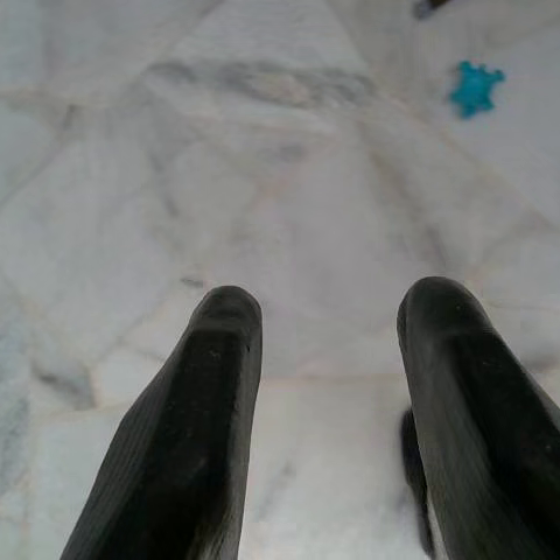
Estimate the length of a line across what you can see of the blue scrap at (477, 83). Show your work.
True size ≈ 9.3 cm
Endpoints: (468, 118), (483, 65)
Size in the image = √((483 - 468)² + (118 - 65)²) = 55 px
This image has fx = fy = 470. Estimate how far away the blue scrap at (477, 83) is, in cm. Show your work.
Depth = focal length · true size / size in the image = 470 · 9.3 / 55 = 79.5 cm
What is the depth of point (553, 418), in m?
0.060
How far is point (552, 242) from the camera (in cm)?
69.2
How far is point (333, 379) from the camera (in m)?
0.656
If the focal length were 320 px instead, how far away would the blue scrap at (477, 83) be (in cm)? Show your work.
Depth = focal length · true size / size in the image = 320 · 9.3 / 55 = 54.1 cm
